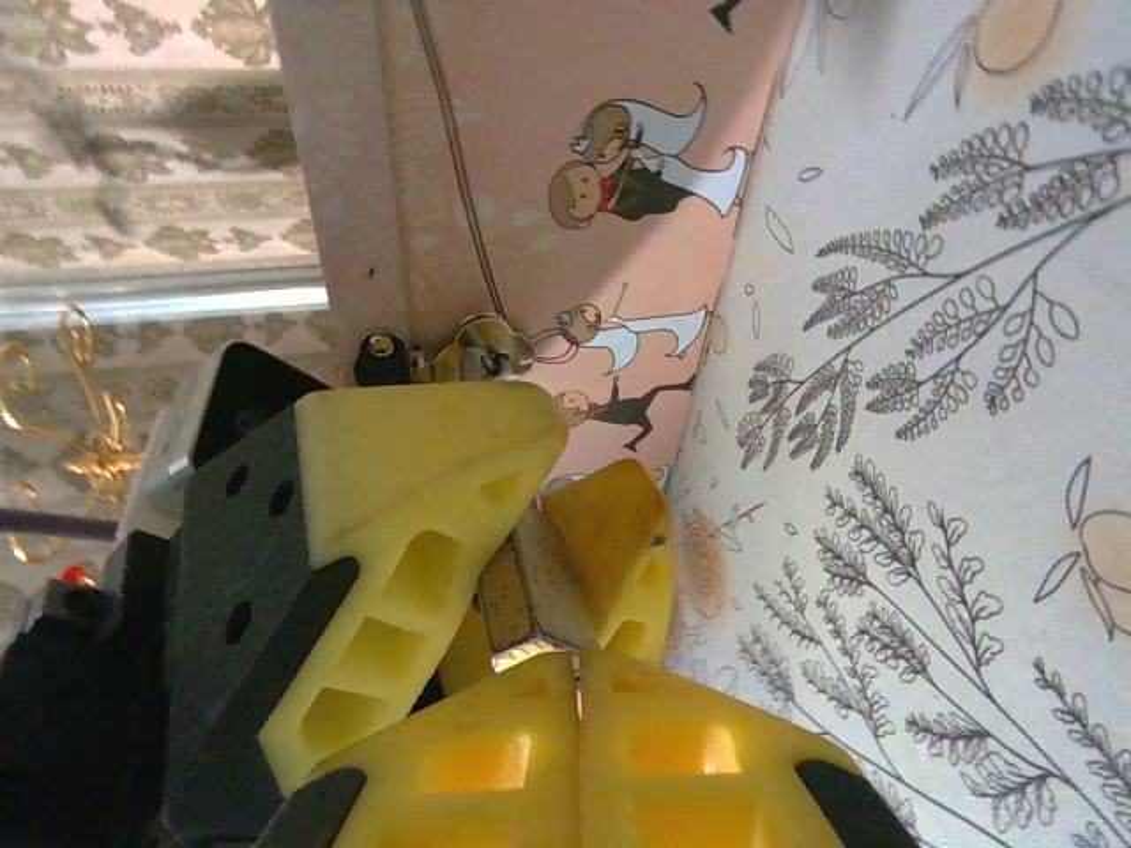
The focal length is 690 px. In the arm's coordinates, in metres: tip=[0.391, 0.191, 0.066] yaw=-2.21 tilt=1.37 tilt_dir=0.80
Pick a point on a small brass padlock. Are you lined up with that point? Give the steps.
Small brass padlock: pixel (516, 583)
Going straight down, the gripper lands at: (579, 686)
Offset right in the image ≈ -0.008 m
Offset up in the image ≈ 0.013 m
Image right, in the arm's axes = (cos(yaw), sin(yaw)) = (cos(-2.21), sin(-2.21)) = (-0.597, -0.803)
Image up, in the arm's axes = (-sin(yaw), cos(yaw)) = (0.803, -0.597)
Move = offset right × image right + offset up × image up = -0.008 × (-0.597, -0.803) + 0.013 × (0.803, -0.597) = (0.015, -0.001) m
Target = tip + move = (0.391, 0.191) + (0.015, -0.001) = (0.406, 0.190) m
Length of the move = √(0.015² + (-0.001)²) = 0.015 m
Lined up (within 0.02 m)? 0.015 < 0.02, so yes
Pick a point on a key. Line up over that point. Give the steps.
Key: pixel (525, 649)
Going straight down, the gripper lands at: (579, 686)
Offset right in the image ≈ -0.001 m
Offset up in the image ≈ 0.007 m
Image right, in the arm's axes = (cos(yaw), sin(yaw)) = (cos(-2.21), sin(-2.21)) = (-0.597, -0.803)
Image up, in the arm's axes = (-sin(yaw), cos(yaw)) = (0.803, -0.597)
Move = offset right × image right + offset up × image up = -0.001 × (-0.597, -0.803) + 0.007 × (0.803, -0.597) = (0.006, -0.003) m
Target = tip + move = (0.391, 0.191) + (0.006, -0.003) = (0.397, 0.188) m
Length of the move = √(0.006² + (-0.003)²) = 0.007 m
Lined up already (within 0.02 m)? 0.007 < 0.02, so yes
